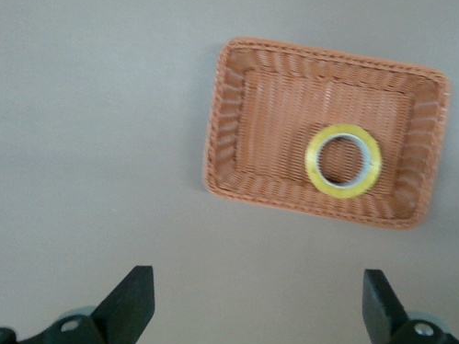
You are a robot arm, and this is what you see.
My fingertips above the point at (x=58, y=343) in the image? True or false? true
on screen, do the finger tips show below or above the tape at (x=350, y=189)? below
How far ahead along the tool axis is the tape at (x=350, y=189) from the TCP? 15.0in
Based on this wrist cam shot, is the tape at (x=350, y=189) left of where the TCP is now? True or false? false
